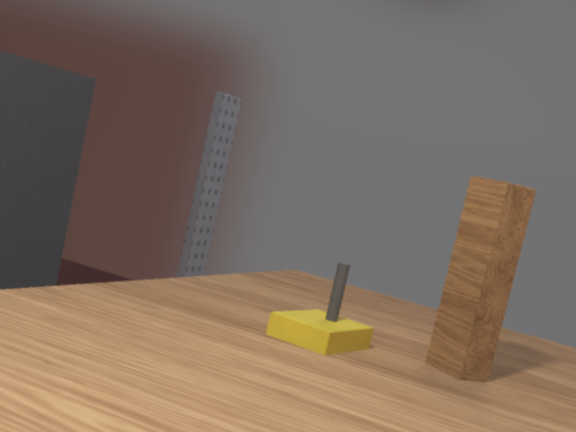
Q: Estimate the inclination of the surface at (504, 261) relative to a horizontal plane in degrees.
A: 90
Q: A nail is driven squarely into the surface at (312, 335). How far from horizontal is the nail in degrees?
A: 0
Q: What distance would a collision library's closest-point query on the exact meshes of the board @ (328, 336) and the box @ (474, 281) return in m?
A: 0.042
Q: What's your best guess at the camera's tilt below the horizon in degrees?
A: 4
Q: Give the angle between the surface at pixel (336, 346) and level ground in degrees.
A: 90
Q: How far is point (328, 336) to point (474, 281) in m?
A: 0.110
